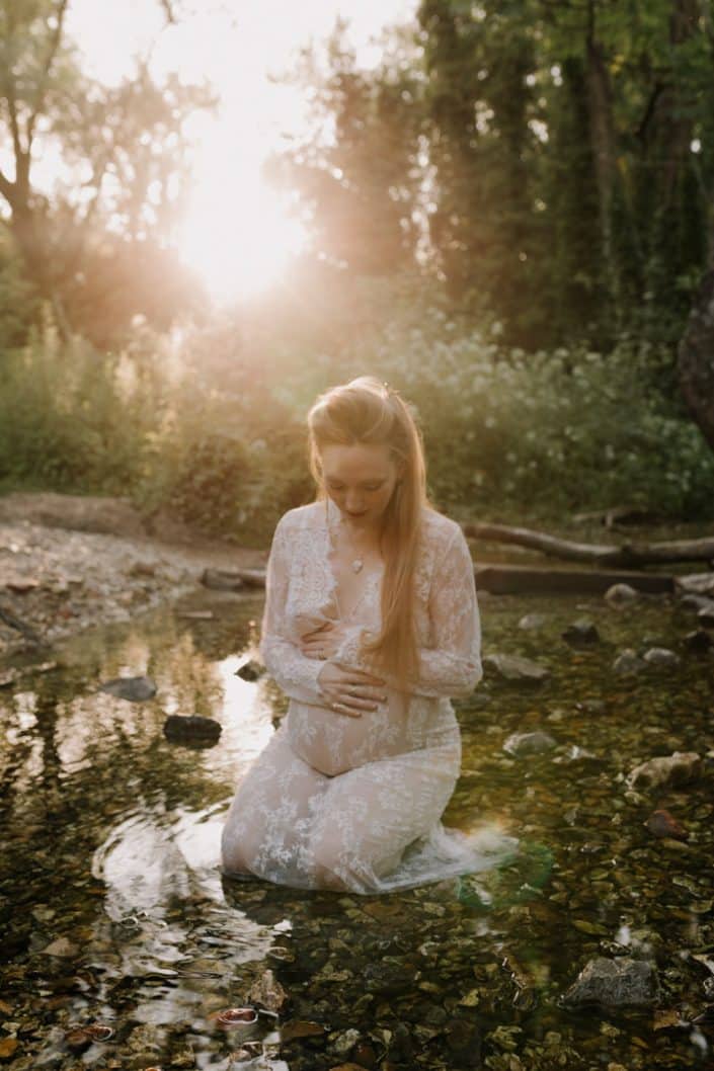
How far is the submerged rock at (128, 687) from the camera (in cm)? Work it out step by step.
Endpoints: (101, 691), (155, 685)
True size ≈ 31.9 cm
Size in pixels = √((155 − 101)² + (691 − 685)²) = 54 px
Focal length ≈ 1020 px
Depth = focal length × true size / size in pixels = 1020 × 31.9 / 54 = 602.6 cm
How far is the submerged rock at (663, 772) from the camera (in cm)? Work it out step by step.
Endpoints: (627, 781), (701, 760)
True size ≈ 32.0 cm
Size in pixels = √((701 − 627)² + (781 − 760)²) = 77 px
Depth = focal length × true size / size in pixels = 1020 × 32.0 / 77 = 423.9 cm
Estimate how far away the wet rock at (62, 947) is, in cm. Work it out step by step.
Endpoints: (42, 951), (78, 951)
True size ≈ 10.1 cm
Size in pixels = 78 − 42 = 36 px
Depth = focal length × true size / size in pixels = 1020 × 10.1 / 36 = 286.2 cm
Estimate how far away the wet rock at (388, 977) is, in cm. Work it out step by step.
Endpoints: (363, 977), (412, 977)
True size ≈ 13.2 cm
Size in pixels = 412 − 363 = 49 px
Depth = focal length × true size / size in pixels = 1020 × 13.2 / 49 = 274.8 cm
